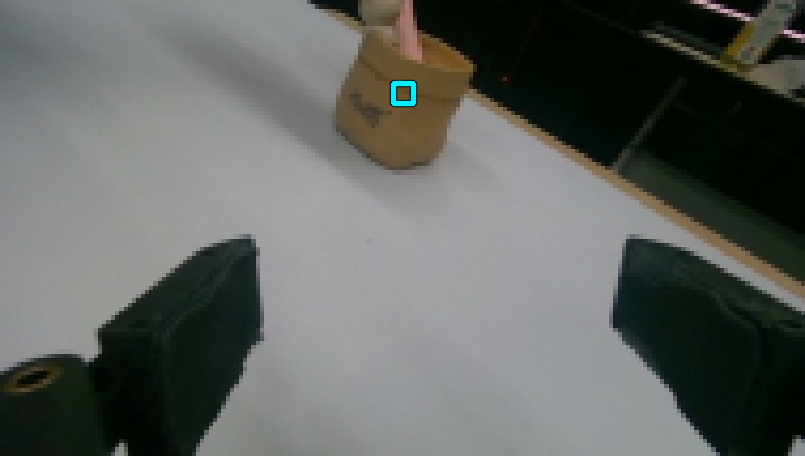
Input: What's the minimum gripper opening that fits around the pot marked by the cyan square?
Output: About 0.078 m across.
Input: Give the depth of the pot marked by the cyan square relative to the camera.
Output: Approximately 0.260 m.
